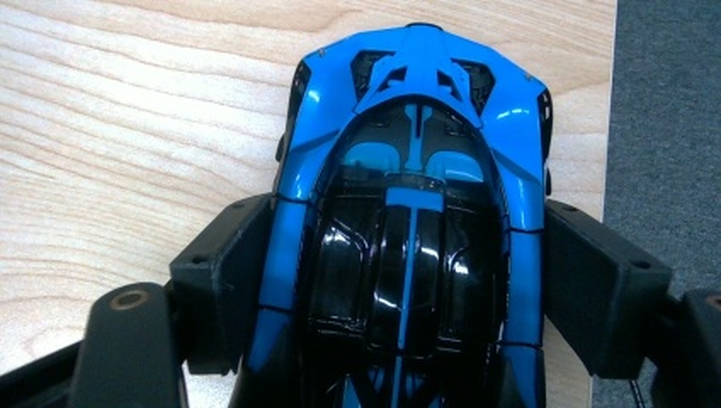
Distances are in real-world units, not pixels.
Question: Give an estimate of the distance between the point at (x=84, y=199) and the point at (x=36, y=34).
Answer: 6.8 cm

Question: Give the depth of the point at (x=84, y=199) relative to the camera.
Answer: 11.2 cm

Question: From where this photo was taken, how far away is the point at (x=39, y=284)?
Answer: 10.5 cm

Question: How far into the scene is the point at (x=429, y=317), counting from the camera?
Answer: 7.2 cm

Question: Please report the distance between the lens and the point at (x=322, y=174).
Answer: 7.7 cm

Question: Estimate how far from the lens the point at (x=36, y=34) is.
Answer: 13.0 cm

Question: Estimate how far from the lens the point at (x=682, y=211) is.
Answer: 73.9 cm

